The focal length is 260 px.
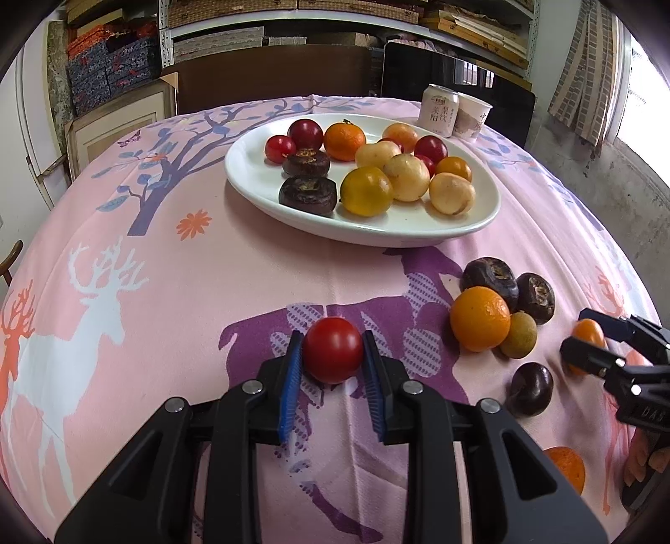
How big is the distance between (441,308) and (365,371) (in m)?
0.07

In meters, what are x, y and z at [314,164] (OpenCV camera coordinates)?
(-0.014, -0.094, 0.204)

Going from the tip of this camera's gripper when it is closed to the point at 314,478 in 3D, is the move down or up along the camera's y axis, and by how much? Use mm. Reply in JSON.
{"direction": "down", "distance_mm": 56}

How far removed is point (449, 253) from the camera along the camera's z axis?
0.599 feet

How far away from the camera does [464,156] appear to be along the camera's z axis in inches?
9.62

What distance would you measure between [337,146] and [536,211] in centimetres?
25.8

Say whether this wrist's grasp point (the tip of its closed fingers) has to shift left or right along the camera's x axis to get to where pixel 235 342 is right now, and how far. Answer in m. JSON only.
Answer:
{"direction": "left", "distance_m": 0.051}

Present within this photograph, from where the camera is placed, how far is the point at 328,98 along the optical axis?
46.1 centimetres

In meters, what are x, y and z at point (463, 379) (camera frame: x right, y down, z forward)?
(0.074, 0.058, 0.122)

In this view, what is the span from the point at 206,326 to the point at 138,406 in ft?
0.21

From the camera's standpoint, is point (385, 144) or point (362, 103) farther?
point (362, 103)

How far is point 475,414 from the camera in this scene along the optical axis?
0.07 meters

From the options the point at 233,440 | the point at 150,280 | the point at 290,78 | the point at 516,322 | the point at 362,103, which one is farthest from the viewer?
the point at 290,78

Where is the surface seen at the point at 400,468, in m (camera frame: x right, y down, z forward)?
(0.033, 0.090, 0.093)

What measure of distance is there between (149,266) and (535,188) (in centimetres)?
47.4

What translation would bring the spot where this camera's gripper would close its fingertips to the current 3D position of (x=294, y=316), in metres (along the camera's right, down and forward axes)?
(-0.020, -0.012, 0.011)

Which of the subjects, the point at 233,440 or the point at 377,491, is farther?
the point at 377,491

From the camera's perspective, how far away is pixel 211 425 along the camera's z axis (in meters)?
0.07

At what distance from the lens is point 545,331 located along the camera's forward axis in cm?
14.1

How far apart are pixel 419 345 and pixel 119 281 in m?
0.21

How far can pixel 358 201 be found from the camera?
170mm

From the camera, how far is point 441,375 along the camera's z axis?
12.4 cm

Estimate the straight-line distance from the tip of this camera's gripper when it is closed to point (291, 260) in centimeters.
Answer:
6.3

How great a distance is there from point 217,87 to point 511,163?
106.3 cm

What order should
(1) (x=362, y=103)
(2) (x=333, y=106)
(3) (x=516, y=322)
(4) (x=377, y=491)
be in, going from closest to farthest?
(4) (x=377, y=491)
(3) (x=516, y=322)
(2) (x=333, y=106)
(1) (x=362, y=103)

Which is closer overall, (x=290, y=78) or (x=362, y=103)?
(x=362, y=103)

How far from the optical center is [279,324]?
5.45 inches
